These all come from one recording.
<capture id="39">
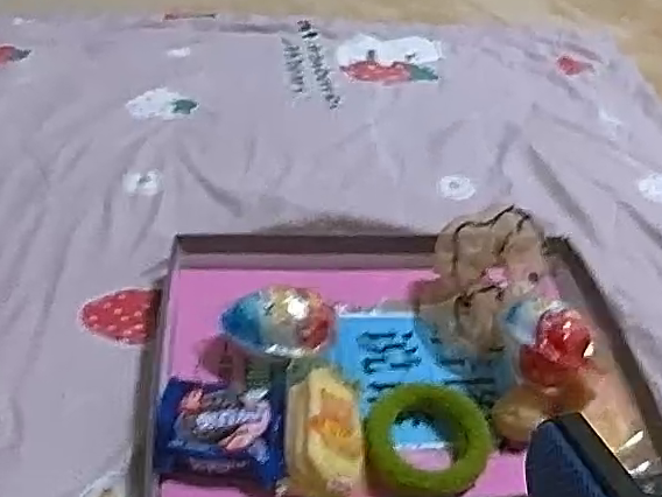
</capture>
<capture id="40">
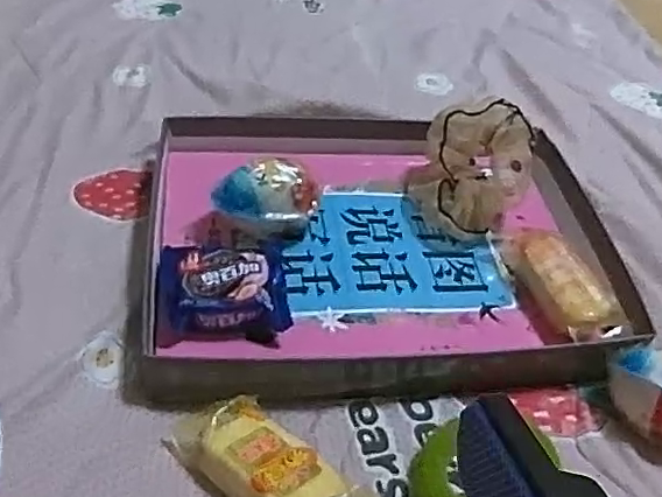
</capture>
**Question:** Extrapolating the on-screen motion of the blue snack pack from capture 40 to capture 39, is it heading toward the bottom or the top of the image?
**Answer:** The bottom.

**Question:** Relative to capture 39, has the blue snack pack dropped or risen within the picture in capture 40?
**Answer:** Risen.

